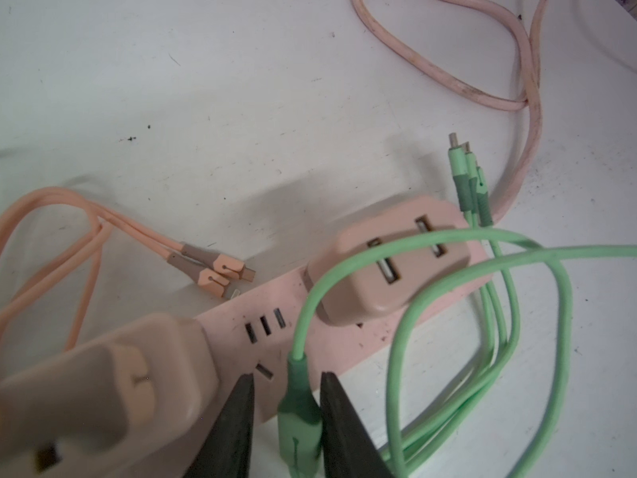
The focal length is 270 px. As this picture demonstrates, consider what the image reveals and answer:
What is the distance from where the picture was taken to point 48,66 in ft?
0.469

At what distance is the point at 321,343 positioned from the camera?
111mm

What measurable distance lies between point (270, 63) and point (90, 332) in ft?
0.611

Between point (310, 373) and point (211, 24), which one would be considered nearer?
point (310, 373)

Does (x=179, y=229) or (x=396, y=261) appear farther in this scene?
(x=179, y=229)

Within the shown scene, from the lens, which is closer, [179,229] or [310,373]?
[310,373]

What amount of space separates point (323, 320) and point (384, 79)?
18.0 cm

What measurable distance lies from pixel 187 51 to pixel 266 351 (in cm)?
18.7

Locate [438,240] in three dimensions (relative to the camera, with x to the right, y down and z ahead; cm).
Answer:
(3.4, 0.0, 8.3)

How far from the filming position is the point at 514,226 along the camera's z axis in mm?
194

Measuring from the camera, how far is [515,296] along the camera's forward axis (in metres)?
0.173

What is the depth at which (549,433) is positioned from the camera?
0.511ft

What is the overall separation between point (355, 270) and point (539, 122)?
0.802 ft

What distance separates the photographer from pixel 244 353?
102 mm

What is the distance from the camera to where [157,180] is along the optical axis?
14.0cm

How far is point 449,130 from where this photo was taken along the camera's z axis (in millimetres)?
208

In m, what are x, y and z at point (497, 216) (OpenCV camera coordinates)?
(0.117, -0.014, 0.193)

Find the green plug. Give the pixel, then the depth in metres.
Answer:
(297, 417), 0.085 metres
